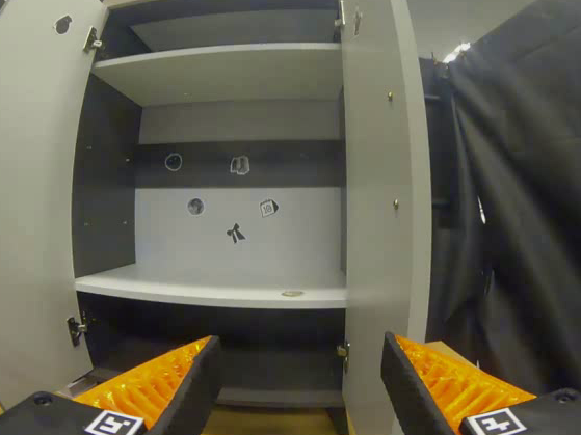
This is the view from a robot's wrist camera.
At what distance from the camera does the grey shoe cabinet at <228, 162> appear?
Around 0.760 metres.

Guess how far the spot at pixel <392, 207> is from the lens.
It's roughly 0.252 metres from the lens.

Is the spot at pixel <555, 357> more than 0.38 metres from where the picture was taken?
yes

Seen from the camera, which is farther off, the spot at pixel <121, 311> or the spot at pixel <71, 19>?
It's the spot at pixel <121, 311>.

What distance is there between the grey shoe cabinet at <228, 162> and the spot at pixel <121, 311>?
Around 0.465 metres.

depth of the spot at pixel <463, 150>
Approximately 1.093 metres.

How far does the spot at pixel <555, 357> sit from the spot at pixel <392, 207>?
It comes to 0.944 metres.

